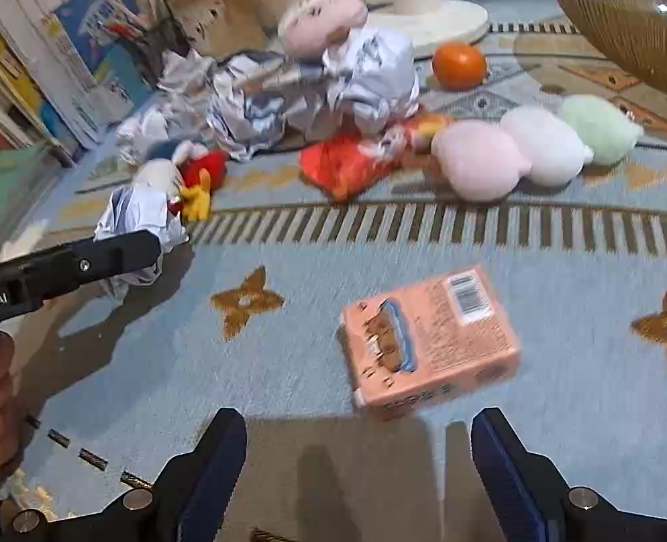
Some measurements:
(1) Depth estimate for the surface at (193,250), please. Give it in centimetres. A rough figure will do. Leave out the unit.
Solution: 27
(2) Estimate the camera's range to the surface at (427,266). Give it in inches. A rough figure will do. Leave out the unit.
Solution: 8
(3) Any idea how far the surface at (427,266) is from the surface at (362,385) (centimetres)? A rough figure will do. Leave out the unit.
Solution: 7
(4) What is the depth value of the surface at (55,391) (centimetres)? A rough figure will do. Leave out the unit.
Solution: 23
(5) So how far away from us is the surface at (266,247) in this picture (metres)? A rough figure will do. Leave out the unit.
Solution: 0.24
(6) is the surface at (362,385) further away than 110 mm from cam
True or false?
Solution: True
